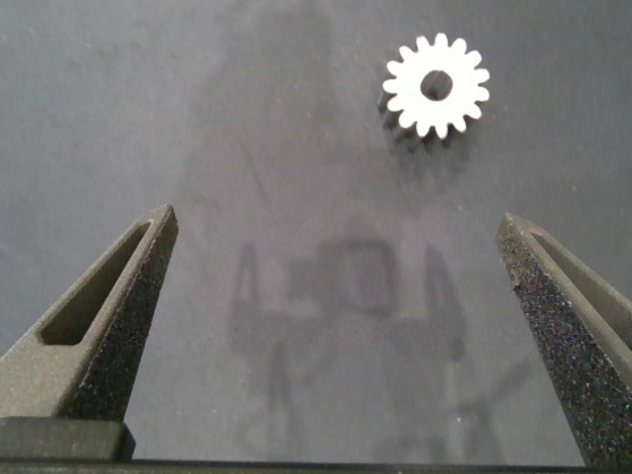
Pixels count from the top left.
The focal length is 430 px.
The photo places point column 566, row 224 at a depth of 23.6 centimetres.
Seen from the camera, point column 11, row 215 lies at a depth of 25.0 centimetres.
From point column 159, row 269 to the smaller gear at column 436, row 86 it is 17.7 centimetres.
